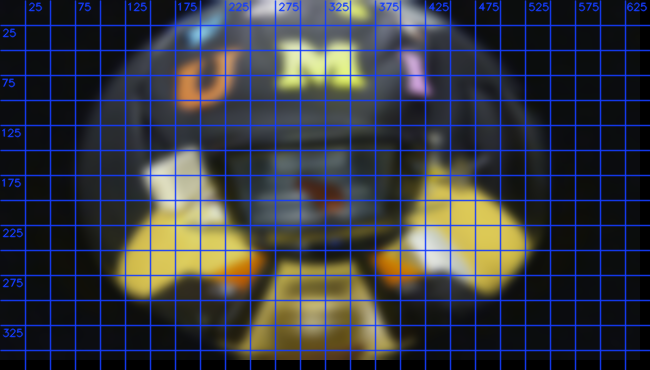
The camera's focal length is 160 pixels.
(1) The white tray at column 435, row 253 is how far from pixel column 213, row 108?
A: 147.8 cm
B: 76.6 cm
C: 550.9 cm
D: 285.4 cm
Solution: B
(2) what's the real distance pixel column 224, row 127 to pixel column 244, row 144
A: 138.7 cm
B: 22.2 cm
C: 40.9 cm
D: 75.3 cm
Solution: C
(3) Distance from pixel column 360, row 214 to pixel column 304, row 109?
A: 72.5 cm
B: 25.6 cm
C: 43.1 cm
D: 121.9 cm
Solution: C
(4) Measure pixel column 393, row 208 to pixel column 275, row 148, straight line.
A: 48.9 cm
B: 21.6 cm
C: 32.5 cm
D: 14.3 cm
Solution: B
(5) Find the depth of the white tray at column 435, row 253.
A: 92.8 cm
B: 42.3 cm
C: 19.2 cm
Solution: C
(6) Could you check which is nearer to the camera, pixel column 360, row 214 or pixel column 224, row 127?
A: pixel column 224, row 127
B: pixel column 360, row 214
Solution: B
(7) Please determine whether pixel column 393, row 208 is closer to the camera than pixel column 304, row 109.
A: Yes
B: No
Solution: A
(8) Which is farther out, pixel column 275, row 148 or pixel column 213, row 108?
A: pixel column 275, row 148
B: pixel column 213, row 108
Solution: B
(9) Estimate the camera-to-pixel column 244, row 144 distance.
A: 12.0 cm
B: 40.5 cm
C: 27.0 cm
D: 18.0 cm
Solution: D
